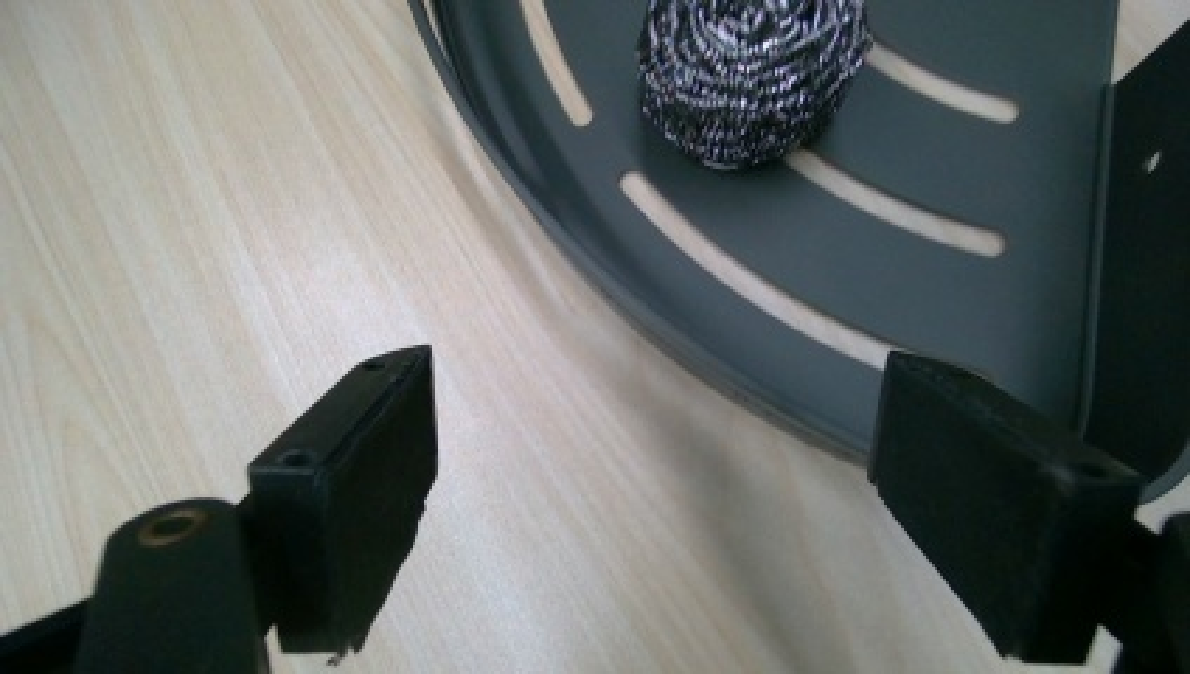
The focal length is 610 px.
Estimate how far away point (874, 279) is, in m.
0.17
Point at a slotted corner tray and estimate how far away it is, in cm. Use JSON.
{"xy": [1056, 310], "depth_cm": 16.1}
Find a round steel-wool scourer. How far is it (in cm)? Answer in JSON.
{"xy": [750, 63], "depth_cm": 14.5}
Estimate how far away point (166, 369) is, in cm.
19.8
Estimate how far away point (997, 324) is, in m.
0.16
